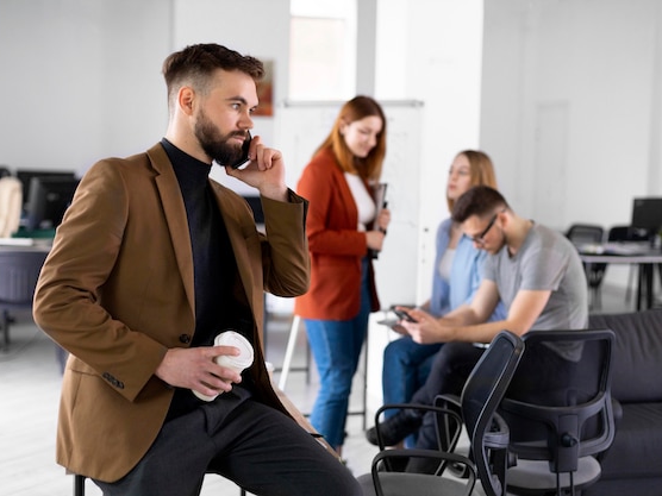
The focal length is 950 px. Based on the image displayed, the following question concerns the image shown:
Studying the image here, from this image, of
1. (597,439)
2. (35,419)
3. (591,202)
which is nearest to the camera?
(597,439)

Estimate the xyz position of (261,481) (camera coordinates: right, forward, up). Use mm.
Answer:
(-154, 2093, -516)

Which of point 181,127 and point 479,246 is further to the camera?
point 479,246

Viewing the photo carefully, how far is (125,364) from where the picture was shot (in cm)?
191

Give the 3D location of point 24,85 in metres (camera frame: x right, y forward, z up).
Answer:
(-3.46, 10.72, 1.84)

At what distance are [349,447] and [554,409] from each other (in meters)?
1.72

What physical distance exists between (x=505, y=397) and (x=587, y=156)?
311 inches

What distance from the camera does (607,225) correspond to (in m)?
10.5

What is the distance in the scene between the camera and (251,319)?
2.15 meters

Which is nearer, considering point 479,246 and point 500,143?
point 479,246

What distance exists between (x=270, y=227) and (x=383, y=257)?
12.7 feet

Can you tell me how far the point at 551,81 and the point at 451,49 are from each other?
4.99m

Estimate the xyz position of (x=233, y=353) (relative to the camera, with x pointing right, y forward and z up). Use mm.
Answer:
(-200, 1948, -218)

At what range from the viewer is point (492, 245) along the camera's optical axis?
145 inches

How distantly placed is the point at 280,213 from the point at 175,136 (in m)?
0.30

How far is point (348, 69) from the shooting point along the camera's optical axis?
11.3m

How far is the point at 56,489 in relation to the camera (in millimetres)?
4067

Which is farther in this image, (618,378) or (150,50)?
(150,50)

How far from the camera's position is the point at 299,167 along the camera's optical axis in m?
5.73

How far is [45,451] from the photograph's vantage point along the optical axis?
4.60m

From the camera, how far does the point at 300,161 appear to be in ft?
18.7

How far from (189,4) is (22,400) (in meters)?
5.68

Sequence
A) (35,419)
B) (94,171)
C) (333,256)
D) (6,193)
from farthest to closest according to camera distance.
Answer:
(6,193)
(35,419)
(333,256)
(94,171)
